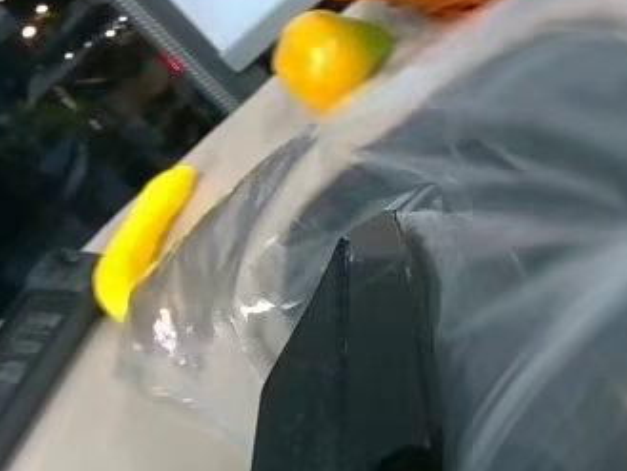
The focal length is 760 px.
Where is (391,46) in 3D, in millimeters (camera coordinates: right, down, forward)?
(50, -123, 483)

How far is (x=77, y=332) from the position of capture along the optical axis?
534 mm

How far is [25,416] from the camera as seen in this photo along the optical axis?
20.04 inches

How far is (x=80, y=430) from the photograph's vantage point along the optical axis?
0.46 m

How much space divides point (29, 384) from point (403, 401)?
491 millimetres

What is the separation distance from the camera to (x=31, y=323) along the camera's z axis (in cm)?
56.2

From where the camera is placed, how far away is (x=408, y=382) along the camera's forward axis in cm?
6.7

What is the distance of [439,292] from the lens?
85 millimetres

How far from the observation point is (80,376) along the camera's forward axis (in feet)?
1.68

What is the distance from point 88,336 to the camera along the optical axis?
0.54 metres

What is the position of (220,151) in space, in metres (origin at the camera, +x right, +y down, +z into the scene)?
(-0.073, -0.067, 0.594)

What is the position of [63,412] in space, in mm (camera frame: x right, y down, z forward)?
(-159, 113, 494)

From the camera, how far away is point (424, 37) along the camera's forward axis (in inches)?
18.17
